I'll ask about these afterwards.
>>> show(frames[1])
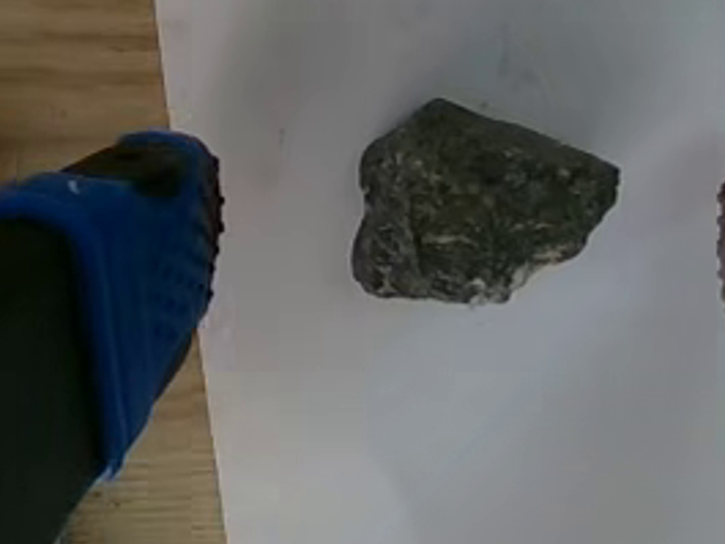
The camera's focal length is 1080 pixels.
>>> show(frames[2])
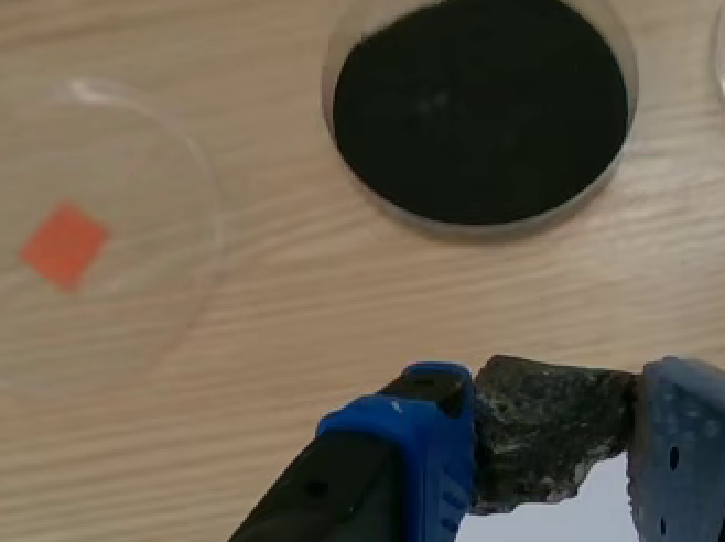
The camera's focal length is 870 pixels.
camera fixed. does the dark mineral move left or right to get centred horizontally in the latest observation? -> Left
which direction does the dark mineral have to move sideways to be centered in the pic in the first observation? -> Left
